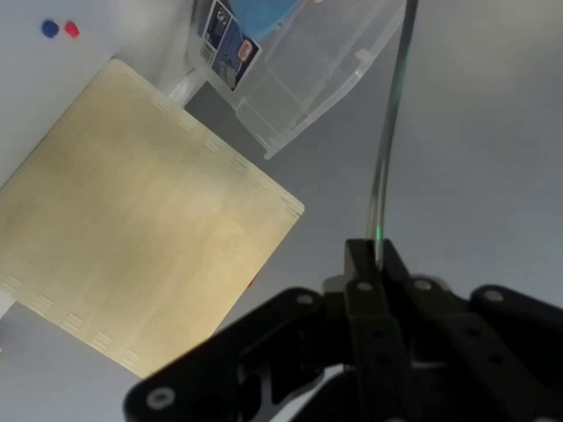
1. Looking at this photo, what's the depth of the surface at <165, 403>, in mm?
Roughly 84 millimeters.
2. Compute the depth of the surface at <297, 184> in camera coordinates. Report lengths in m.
Roughly 0.576 meters.
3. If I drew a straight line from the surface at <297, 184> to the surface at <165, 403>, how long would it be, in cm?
Roughly 50.0 centimeters.
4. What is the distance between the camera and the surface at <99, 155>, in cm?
Roughly 24.5 centimeters.
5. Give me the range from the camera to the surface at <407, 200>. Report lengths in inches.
Roughly 24.3 inches.
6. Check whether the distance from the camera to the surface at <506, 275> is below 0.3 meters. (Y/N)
N.
